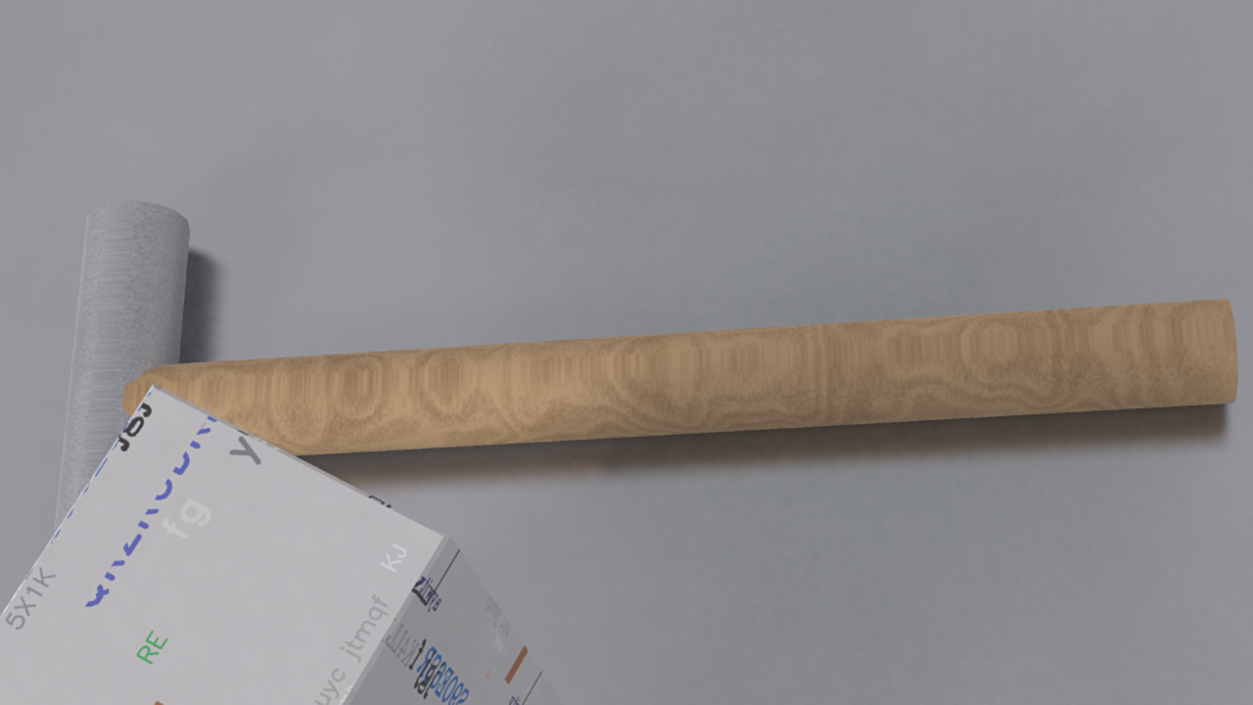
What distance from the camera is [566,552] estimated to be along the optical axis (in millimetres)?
567

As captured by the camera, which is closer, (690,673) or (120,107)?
(690,673)

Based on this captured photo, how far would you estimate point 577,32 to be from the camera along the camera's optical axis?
2.055ft

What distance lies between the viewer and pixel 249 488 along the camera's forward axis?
1.364 feet

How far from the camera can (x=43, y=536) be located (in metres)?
0.590

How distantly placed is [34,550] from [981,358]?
0.804ft

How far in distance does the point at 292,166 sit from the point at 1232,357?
0.253 metres

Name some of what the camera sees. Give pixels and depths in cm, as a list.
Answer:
- hammer (611, 369): 55.7 cm

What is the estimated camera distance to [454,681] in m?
0.441

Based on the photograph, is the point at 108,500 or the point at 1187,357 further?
the point at 1187,357

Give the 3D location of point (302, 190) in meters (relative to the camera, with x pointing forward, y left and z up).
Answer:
(0.619, 0.087, 0.044)

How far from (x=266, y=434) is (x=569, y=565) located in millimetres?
82

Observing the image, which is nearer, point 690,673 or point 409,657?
point 409,657

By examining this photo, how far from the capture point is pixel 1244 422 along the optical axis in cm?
55.4

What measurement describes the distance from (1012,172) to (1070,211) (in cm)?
1.8

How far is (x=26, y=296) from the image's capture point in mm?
619

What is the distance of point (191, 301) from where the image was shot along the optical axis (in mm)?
611

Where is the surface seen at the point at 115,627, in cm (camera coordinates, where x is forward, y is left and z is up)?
(40.9, 9.1, -4.9)
